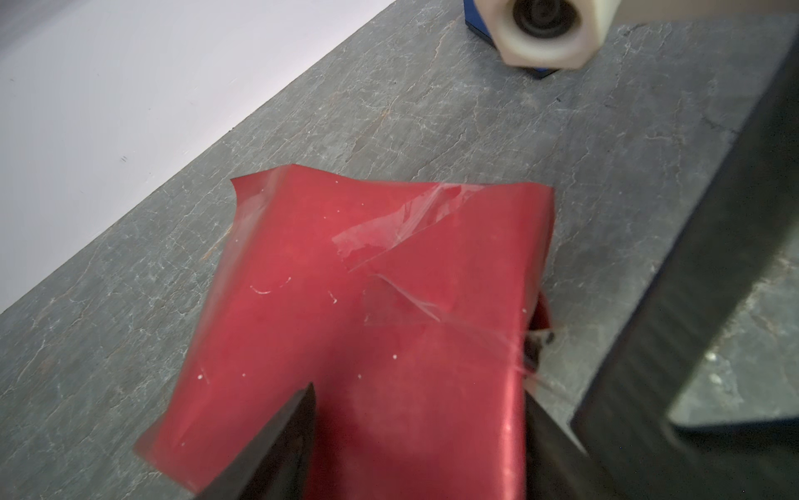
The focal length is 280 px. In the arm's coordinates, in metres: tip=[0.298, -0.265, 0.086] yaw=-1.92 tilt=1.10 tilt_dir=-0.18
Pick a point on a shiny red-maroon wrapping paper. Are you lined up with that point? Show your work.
Shiny red-maroon wrapping paper: at (373, 294)
Going straight down, the gripper lands at: (402, 409)
Offset right in the image ≈ -0.009 m
Offset up in the image ≈ 0.037 m
Image right, in the arm's axes = (cos(yaw), sin(yaw)) = (cos(-1.92), sin(-1.92)) = (-0.342, -0.940)
Image up, in the arm's axes = (-sin(yaw), cos(yaw)) = (0.940, -0.342)
Move = offset right × image right + offset up × image up = -0.009 × (-0.342, -0.940) + 0.037 × (0.940, -0.342) = (0.038, -0.004) m
New position = tip + move = (0.298, -0.265) + (0.038, -0.004) = (0.336, -0.269) m
Distance to move = √(0.038² + (-0.004)²) = 0.038 m
Lined up (within 0.02 m)? 0.038 ≥ 0.02, so no
